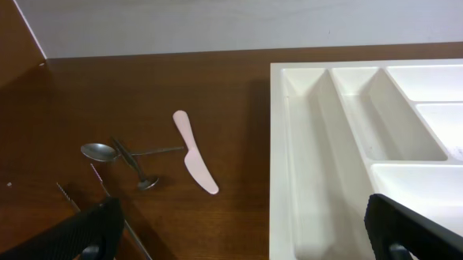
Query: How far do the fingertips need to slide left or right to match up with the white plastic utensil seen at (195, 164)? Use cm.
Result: left 6.5 centimetres
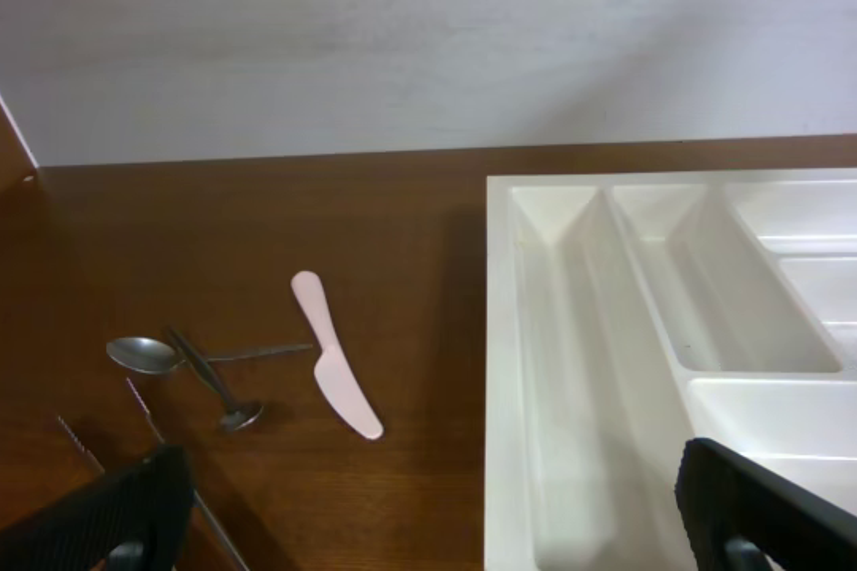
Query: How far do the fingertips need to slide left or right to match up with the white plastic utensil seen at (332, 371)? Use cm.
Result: left 6.8 centimetres
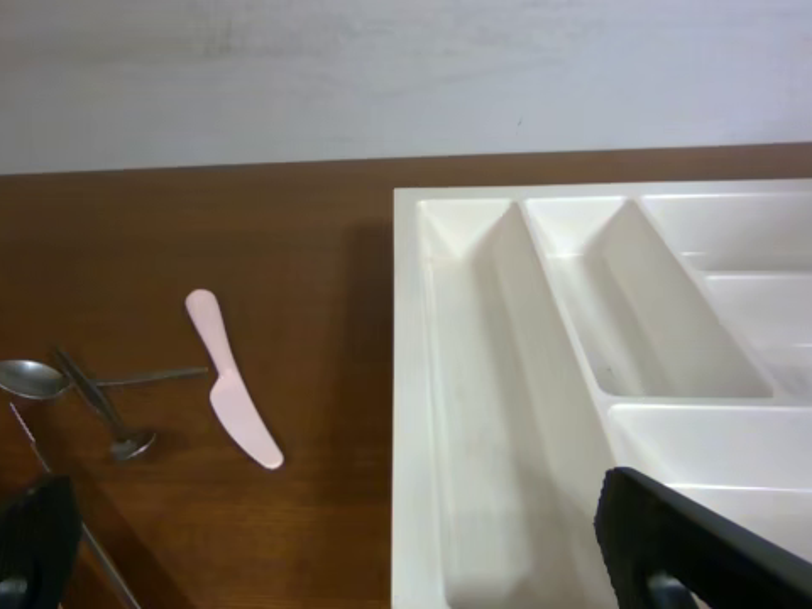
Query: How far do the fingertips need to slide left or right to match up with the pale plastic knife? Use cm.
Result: left 6.8 centimetres
